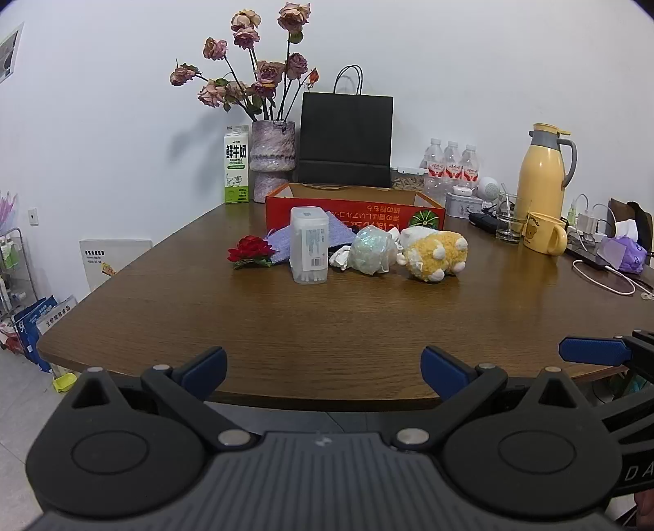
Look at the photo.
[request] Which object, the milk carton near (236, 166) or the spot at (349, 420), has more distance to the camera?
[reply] milk carton near (236, 166)
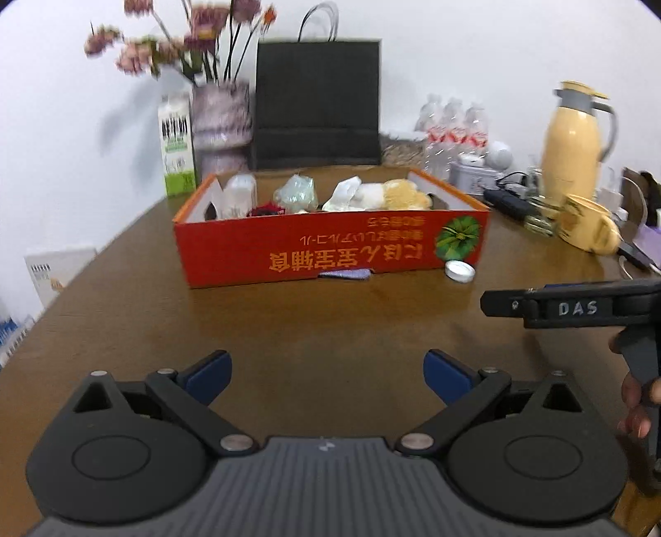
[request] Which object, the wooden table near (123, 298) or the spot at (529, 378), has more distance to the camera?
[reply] wooden table near (123, 298)
